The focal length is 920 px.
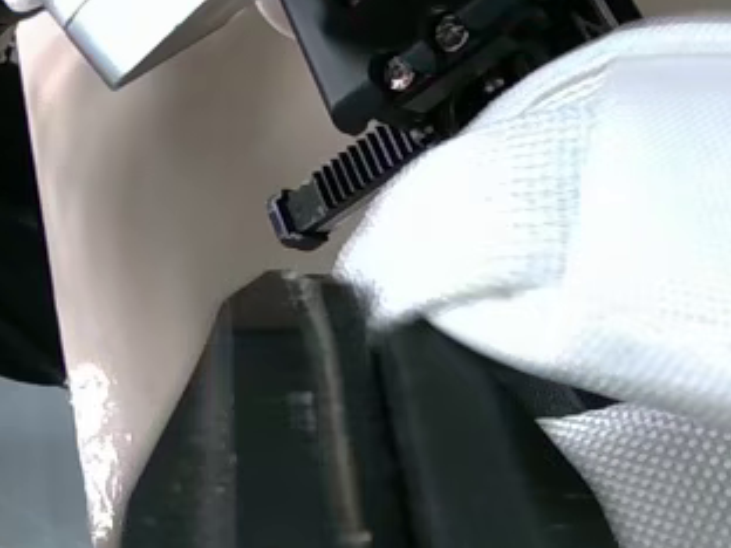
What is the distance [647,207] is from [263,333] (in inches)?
1.18

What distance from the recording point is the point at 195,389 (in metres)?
0.07

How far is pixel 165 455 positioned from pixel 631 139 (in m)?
0.04

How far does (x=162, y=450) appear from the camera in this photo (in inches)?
2.56

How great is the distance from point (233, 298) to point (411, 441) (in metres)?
0.02

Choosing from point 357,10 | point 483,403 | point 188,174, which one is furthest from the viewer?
point 188,174

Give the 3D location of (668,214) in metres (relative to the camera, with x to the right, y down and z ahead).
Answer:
(0.021, -0.004, 0.069)

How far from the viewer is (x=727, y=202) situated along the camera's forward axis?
0.07 m

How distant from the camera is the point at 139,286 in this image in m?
0.26

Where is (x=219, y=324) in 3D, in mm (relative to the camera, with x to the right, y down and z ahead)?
(-12, 4, 74)

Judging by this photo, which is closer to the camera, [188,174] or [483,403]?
[483,403]

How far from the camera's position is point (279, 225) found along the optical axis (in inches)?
6.71

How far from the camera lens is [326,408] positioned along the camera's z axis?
0.07 m

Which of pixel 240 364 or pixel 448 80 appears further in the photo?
pixel 448 80

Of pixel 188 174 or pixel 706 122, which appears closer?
pixel 706 122

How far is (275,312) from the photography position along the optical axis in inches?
2.95

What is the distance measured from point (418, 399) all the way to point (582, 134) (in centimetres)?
2.5

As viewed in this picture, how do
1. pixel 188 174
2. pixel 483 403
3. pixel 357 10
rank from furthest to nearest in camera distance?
pixel 188 174 → pixel 357 10 → pixel 483 403

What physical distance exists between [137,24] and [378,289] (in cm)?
4.5

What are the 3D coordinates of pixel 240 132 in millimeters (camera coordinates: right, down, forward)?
(-33, -37, 241)

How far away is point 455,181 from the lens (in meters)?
0.08

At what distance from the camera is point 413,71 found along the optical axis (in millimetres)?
133
